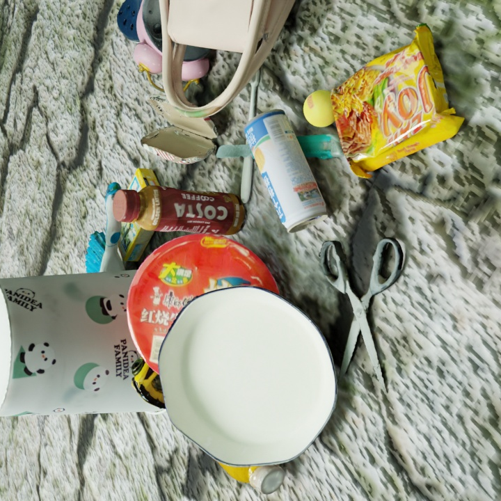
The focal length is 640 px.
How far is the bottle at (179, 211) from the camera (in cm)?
82.2
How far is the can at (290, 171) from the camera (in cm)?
72.9
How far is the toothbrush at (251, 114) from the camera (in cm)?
83.8
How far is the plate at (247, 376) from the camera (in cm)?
72.8
